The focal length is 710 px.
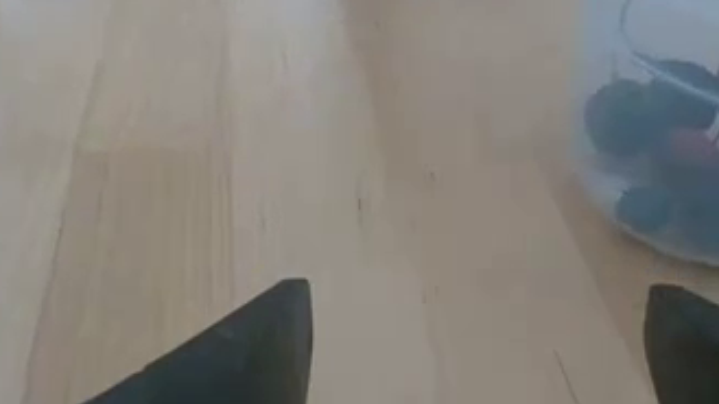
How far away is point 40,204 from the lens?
0.216 meters

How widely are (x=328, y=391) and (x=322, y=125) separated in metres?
0.104

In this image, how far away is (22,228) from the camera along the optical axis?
20.9cm

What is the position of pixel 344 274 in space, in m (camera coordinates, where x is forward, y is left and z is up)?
(0.195, 0.004, -0.020)

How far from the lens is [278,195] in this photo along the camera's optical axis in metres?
0.219

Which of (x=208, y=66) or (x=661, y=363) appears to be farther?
(x=208, y=66)

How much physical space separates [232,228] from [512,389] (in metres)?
0.092

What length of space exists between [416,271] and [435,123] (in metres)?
0.069

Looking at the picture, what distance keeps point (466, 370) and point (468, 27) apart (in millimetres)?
168

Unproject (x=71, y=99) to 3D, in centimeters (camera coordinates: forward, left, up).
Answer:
(25.5, 9.9, 3.6)

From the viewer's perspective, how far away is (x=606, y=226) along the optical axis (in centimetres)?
20.7

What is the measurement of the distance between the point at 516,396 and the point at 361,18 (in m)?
0.185

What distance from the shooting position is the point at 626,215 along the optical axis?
196 mm

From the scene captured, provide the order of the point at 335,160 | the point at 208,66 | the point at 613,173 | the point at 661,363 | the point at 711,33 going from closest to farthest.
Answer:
the point at 661,363, the point at 711,33, the point at 613,173, the point at 335,160, the point at 208,66

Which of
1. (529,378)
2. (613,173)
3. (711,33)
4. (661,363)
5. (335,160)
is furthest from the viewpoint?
(335,160)

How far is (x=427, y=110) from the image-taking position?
251 millimetres

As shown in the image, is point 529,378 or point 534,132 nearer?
point 529,378

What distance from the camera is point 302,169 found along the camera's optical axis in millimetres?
228

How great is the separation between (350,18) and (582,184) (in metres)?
0.131

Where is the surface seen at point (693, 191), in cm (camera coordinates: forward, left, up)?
(17.5, -8.6, 0.3)

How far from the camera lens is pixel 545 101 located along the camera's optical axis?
0.255 meters

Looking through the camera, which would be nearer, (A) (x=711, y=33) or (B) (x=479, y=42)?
(A) (x=711, y=33)

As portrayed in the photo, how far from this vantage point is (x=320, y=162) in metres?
0.230
